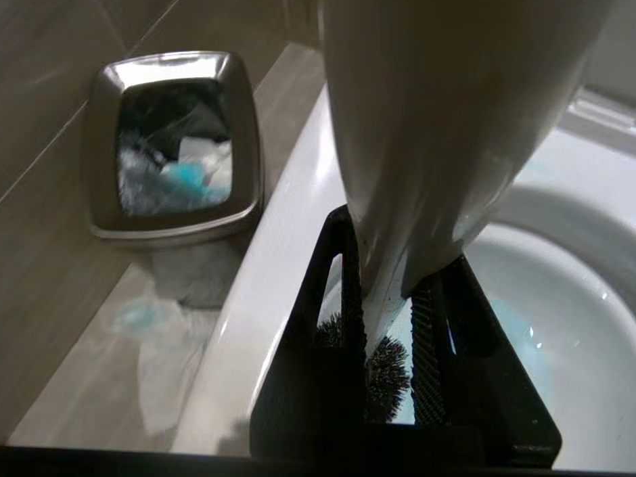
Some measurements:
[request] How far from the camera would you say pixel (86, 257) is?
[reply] approximately 24.4 in
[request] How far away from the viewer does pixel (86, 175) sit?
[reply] approximately 17.4 in
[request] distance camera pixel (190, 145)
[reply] approximately 22.9 in
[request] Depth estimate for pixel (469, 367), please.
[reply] approximately 3.0 in
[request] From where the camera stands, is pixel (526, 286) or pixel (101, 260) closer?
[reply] pixel (526, 286)
